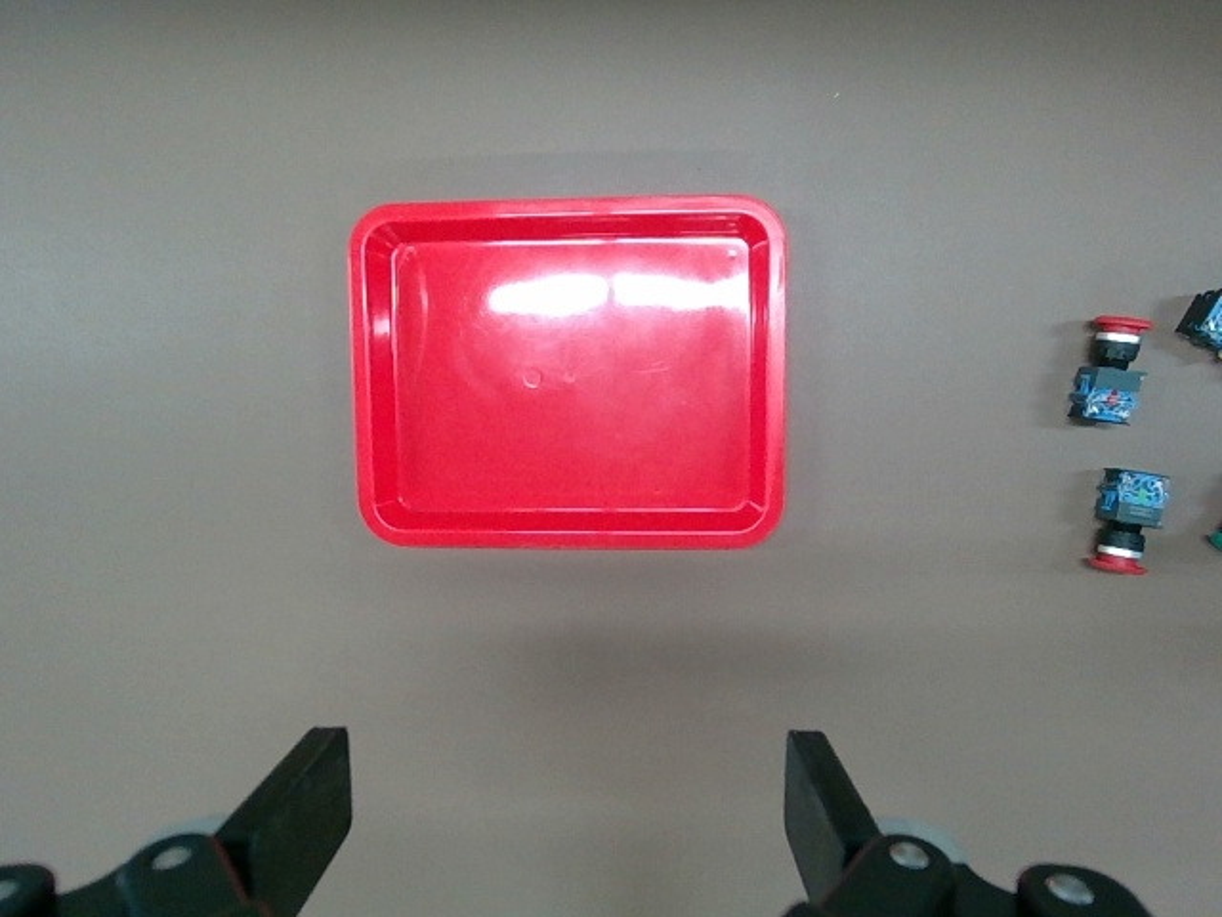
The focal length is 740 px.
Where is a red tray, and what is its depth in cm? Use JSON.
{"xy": [569, 362], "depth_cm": 58.9}
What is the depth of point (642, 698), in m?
0.615
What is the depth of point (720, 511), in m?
0.593
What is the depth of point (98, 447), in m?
0.622
